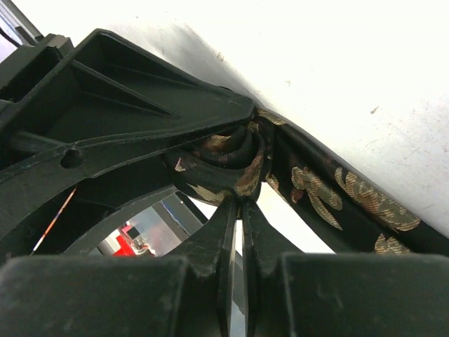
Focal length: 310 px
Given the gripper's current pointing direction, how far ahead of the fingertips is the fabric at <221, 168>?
0.8cm along the approach axis.
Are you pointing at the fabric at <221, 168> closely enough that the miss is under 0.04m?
yes
